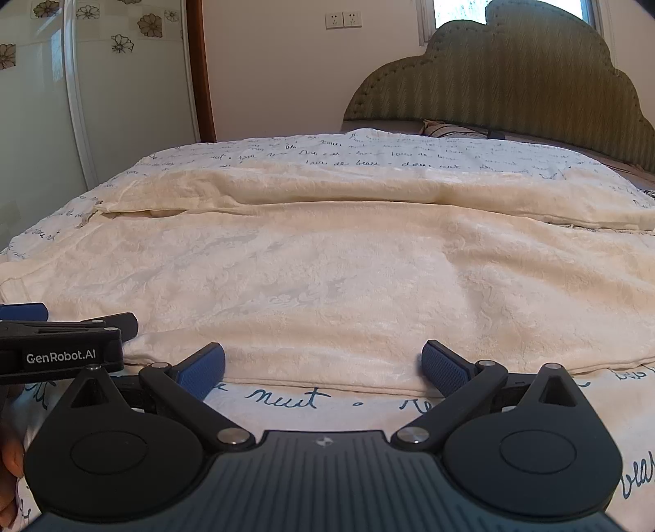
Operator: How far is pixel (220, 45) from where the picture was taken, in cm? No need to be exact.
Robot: 107 cm
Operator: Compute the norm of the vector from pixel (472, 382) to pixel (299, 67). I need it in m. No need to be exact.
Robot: 1.47 m
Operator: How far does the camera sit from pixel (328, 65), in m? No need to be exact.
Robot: 1.14 m
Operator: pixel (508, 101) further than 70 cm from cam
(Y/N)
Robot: Y
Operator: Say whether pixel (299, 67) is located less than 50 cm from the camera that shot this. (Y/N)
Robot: N
